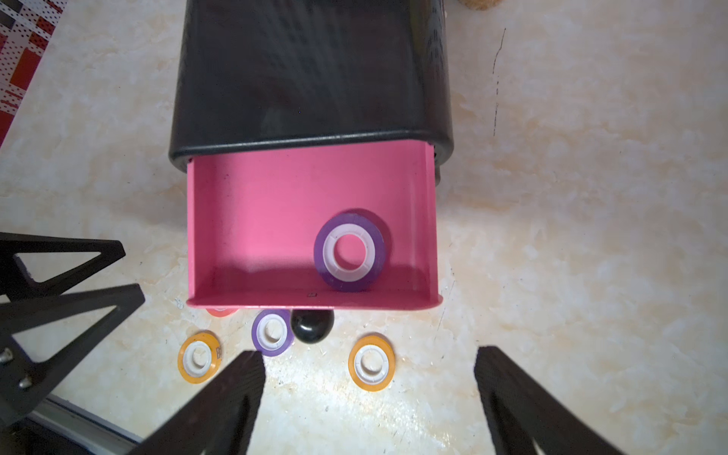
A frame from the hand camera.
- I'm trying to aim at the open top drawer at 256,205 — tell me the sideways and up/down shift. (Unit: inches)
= left by 3.5 and up by 0.3
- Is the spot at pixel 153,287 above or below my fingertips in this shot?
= above
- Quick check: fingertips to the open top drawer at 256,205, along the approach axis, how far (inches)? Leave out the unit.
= 5.0
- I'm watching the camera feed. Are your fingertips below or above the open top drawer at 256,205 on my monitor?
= below
